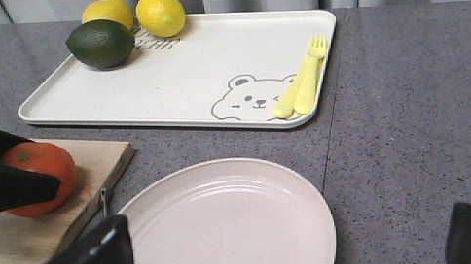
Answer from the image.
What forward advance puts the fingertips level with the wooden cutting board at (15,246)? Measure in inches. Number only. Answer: 10
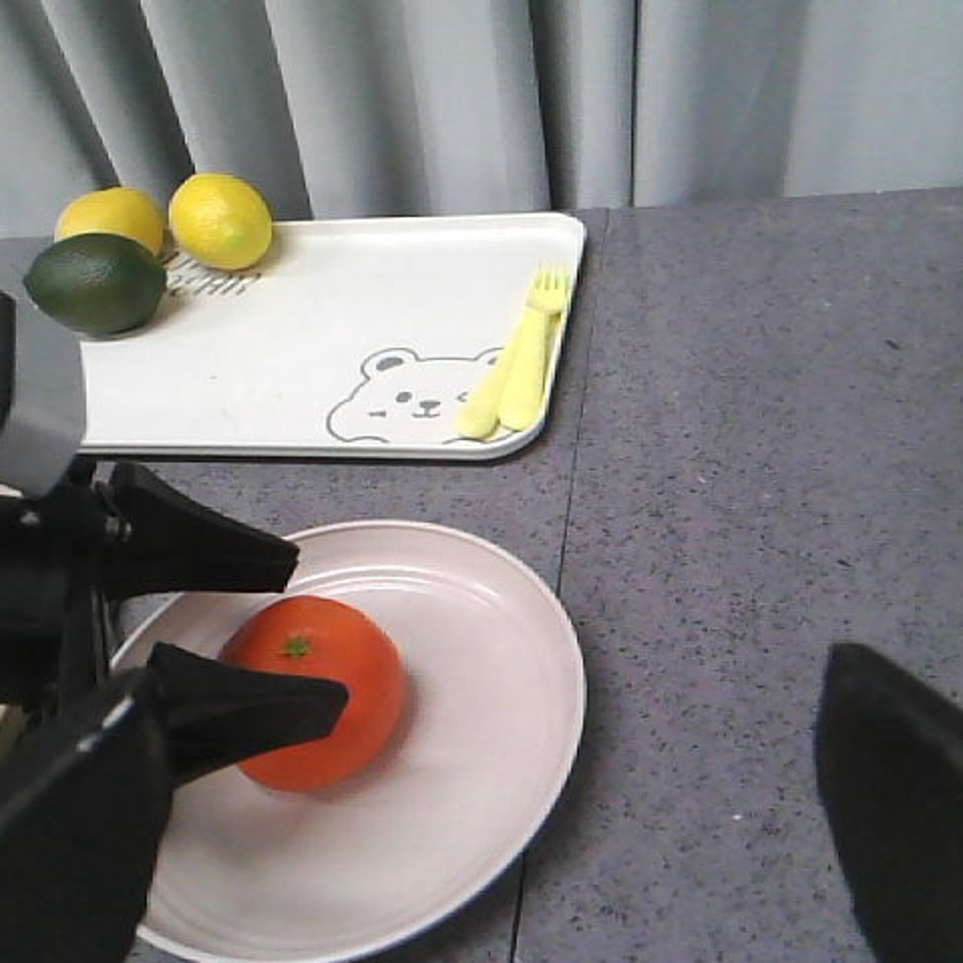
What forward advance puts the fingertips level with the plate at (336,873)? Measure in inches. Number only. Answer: 7
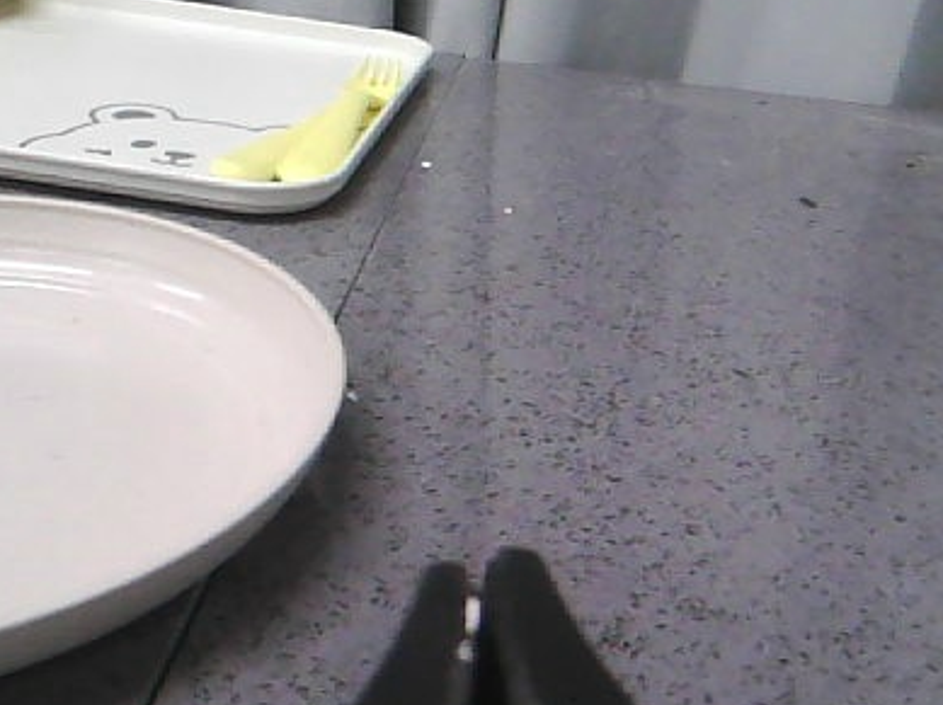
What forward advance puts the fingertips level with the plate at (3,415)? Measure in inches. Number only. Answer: 6
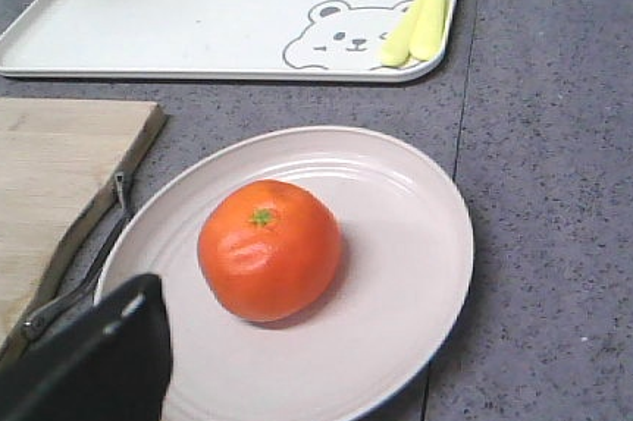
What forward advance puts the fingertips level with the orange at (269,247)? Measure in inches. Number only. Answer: 8
